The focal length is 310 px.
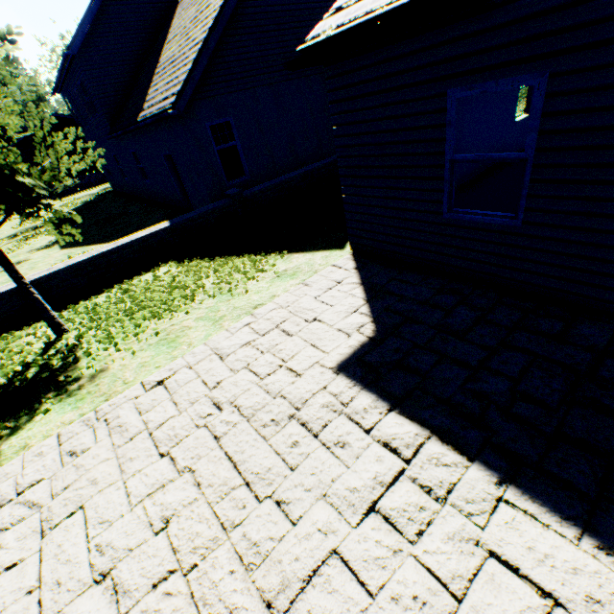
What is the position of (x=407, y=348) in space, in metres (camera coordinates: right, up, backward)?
(1.28, -0.53, -3.91)

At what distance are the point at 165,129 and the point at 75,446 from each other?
36.0 ft

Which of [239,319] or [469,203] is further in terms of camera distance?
[469,203]

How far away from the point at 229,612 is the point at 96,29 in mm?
22376

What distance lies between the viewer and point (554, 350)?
342cm

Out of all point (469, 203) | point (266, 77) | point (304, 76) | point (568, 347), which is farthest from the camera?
point (304, 76)

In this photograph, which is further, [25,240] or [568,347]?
[25,240]

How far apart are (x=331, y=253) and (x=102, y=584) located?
5.82 m

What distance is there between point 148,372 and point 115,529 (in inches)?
85.6

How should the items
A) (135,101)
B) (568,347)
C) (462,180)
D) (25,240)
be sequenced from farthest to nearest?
(25,240), (135,101), (462,180), (568,347)

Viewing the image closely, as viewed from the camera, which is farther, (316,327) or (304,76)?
(304,76)

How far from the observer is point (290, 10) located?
10.8 meters

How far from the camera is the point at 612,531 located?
2113mm

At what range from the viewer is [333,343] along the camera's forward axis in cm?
428

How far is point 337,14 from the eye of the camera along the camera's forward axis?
429 cm

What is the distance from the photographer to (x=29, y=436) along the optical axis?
4047 millimetres

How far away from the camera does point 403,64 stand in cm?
396

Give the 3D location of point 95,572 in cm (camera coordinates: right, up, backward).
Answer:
(-178, -223, -258)

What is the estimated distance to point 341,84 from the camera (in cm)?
479

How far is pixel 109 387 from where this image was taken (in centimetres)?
454

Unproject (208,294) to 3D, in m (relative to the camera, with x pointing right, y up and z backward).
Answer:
(-1.98, 0.26, -6.17)

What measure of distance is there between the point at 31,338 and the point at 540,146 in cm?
915

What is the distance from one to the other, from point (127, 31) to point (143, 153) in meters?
7.20
